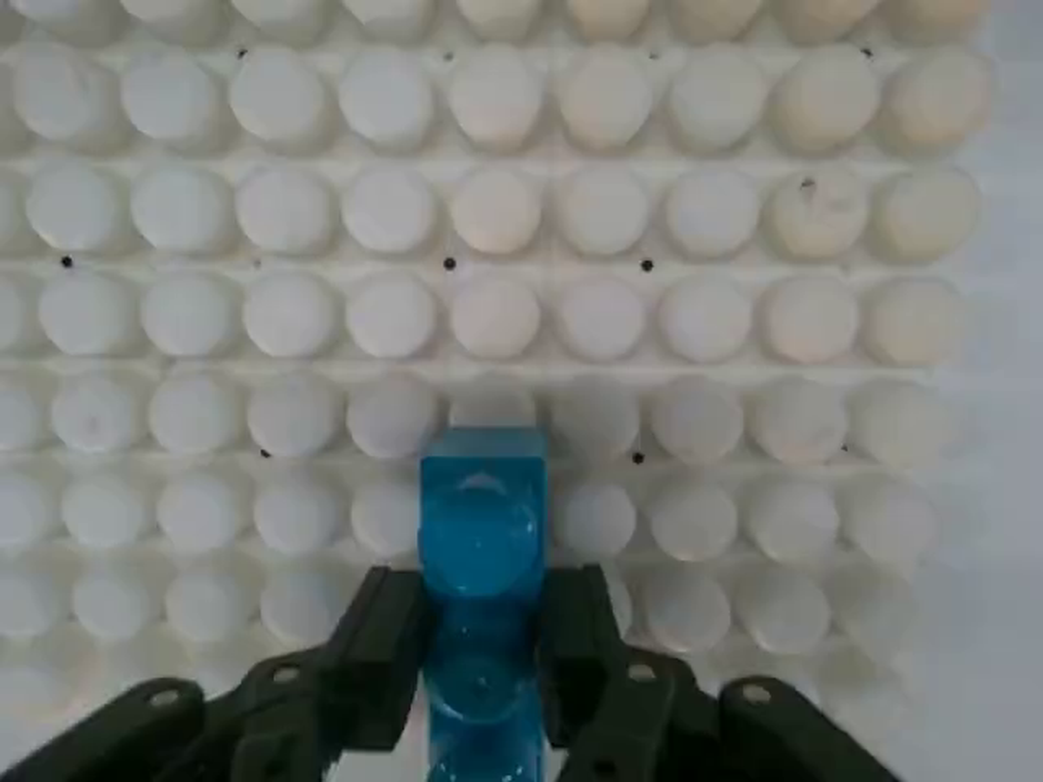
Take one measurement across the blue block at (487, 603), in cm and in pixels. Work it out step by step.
Actual size ≈ 2.2 cm
Edge pixels: (432, 603), (536, 603)
Size in the image = 536 − 432 = 104 px
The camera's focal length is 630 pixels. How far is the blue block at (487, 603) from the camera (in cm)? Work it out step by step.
Distance from the camera = focal length × actual size / size in the image = 630 × 2.2 / 104 = 13.3 cm
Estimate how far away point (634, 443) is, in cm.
20.0
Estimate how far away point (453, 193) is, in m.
0.187
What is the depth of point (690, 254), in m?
0.187
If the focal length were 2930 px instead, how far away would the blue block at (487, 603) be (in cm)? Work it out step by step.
Distance from the camera = focal length × actual size / size in the image = 2930 × 2.2 / 104 = 62.0 cm
